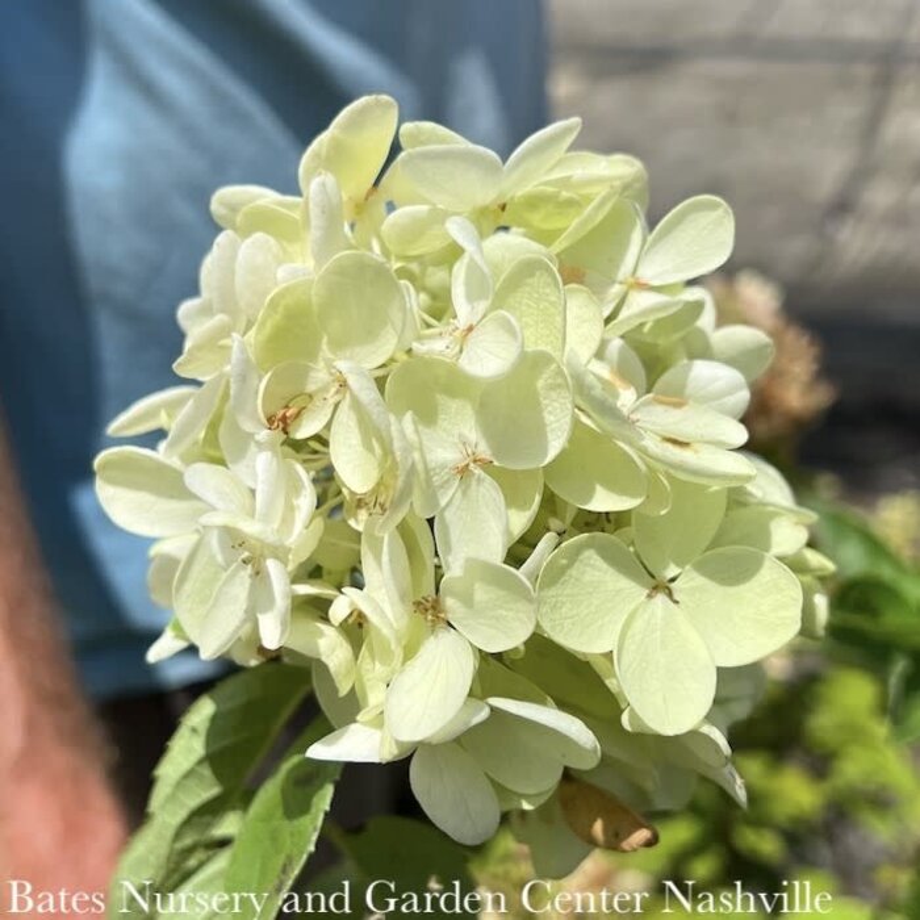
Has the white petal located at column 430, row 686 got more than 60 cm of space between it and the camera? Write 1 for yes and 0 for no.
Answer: 0
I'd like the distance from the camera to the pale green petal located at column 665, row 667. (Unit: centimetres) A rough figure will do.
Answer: 25 cm
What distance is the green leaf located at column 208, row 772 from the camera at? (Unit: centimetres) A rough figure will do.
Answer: 29 cm
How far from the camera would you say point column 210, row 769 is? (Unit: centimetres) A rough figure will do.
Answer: 29 cm
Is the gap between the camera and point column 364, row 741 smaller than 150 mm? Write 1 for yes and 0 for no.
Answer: 0
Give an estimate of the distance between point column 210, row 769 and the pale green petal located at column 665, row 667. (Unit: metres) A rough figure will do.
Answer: 0.09 m
